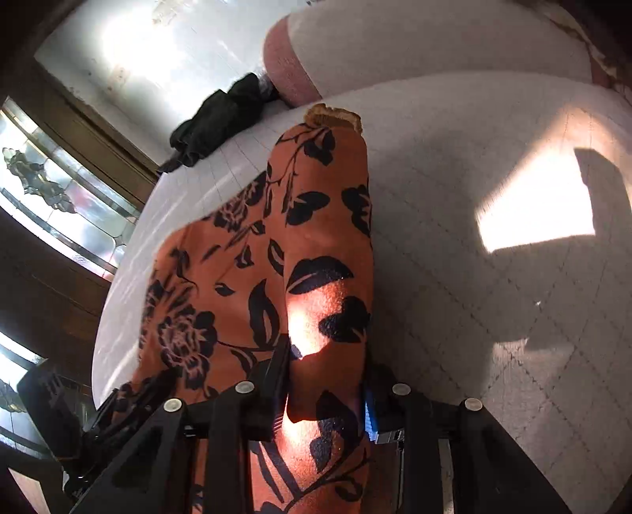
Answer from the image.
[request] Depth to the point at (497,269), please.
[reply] About 11 cm.
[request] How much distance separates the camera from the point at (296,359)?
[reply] About 9 cm.
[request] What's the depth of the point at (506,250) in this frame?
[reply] About 12 cm.
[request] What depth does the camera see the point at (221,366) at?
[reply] About 13 cm.
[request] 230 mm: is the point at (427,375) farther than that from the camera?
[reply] No.
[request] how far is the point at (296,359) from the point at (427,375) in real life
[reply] About 7 cm.
